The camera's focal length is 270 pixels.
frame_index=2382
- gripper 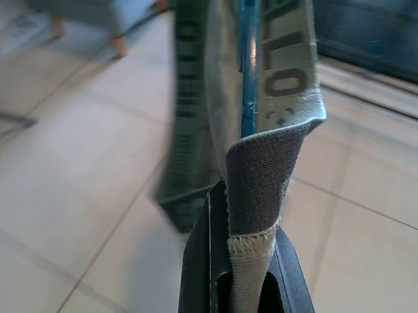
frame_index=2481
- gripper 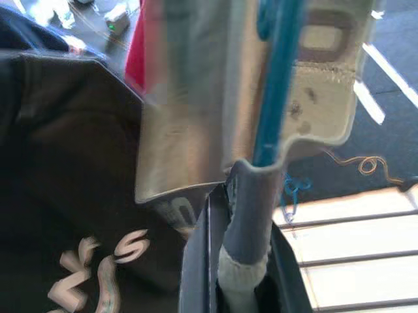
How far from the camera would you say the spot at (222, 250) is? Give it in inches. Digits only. 2.6
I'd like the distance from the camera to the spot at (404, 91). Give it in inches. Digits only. 41.3
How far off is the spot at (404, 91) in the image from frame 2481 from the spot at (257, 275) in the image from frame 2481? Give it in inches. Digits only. 50.3
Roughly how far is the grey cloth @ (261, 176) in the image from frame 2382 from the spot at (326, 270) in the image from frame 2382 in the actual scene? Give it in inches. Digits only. 28.8
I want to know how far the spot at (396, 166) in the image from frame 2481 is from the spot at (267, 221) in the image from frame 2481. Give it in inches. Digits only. 40.4
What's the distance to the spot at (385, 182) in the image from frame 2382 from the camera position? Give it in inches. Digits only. 31.5
